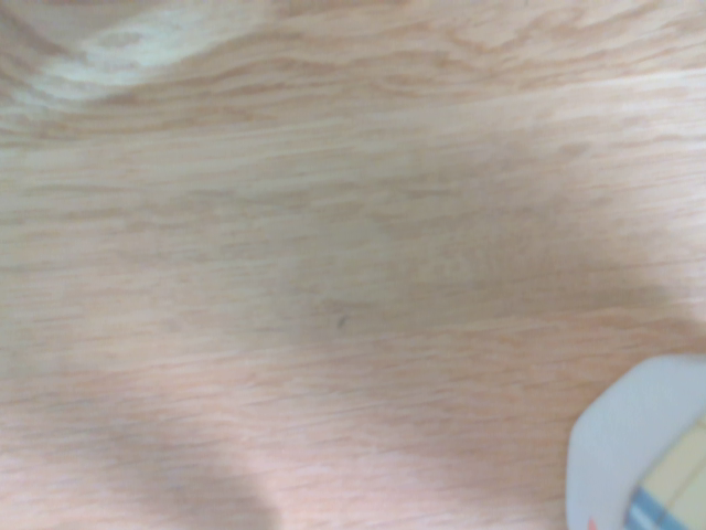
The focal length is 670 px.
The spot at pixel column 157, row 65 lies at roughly 0.153 metres from the camera.
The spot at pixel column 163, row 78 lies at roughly 0.153 metres from the camera.
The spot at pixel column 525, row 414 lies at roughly 0.158 metres from the camera.
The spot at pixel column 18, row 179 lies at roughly 0.154 metres from the camera.
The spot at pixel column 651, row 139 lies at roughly 0.156 metres from the camera.
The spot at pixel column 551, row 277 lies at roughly 0.157 metres from the camera.
